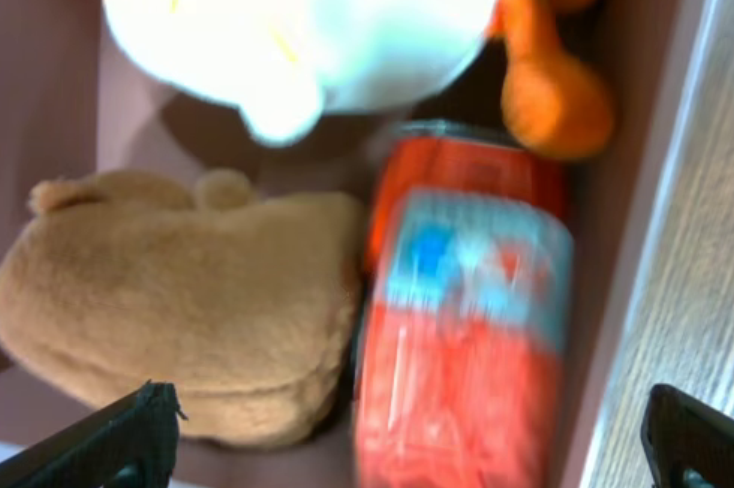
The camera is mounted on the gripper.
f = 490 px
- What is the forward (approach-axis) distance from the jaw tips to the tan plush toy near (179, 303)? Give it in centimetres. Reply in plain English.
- That'd be 3.5 cm.
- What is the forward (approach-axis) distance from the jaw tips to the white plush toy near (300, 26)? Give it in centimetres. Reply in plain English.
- That'd be 6.6 cm.
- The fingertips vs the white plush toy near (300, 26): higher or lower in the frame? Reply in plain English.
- The fingertips are lower in the frame.
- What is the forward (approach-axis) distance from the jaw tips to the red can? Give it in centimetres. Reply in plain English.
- That'd be 2.8 cm.
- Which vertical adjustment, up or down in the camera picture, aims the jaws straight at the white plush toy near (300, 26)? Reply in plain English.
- That's a move up.
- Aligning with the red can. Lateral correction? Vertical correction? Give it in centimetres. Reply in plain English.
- The move is 1.4 cm right and 0.1 cm up.
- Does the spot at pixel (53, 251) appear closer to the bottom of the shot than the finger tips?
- No.
